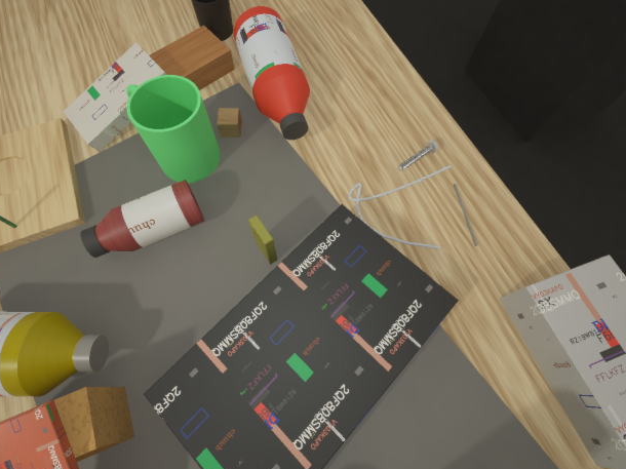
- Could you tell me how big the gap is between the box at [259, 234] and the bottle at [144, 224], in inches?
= 2
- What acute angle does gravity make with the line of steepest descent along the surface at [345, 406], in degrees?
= 90
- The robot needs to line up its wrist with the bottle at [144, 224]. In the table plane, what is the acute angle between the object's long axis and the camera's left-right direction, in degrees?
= 27
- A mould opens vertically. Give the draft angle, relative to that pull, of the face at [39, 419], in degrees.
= 69
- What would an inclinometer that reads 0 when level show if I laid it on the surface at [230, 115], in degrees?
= 0
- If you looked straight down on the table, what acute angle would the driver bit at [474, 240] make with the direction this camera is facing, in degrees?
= 13
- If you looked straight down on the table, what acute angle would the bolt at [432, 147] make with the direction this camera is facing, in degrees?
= 49
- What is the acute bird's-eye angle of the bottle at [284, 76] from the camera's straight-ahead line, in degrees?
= 22
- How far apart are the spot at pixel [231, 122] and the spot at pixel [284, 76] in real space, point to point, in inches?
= 3
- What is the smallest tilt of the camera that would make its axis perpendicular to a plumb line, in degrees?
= 67
